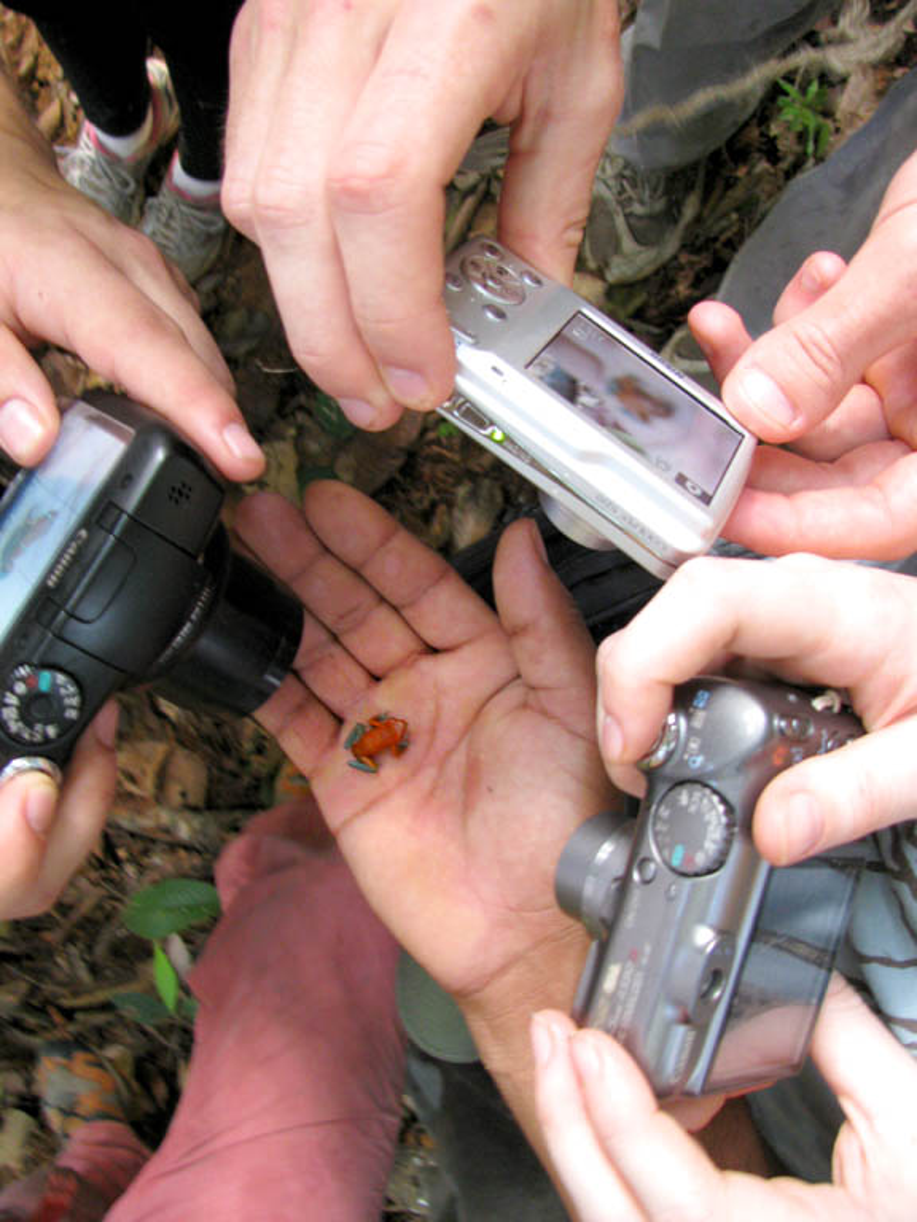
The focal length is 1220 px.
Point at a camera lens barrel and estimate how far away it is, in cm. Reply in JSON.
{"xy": [238, 638], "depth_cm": 36.0}
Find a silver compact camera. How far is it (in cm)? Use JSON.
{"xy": [712, 898], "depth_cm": 26.9}
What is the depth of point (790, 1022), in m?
0.28
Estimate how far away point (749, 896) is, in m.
0.27
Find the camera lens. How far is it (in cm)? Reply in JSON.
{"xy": [594, 869], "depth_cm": 30.1}
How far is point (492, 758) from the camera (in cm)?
38.2
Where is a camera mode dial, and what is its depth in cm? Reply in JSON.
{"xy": [693, 829], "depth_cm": 27.3}
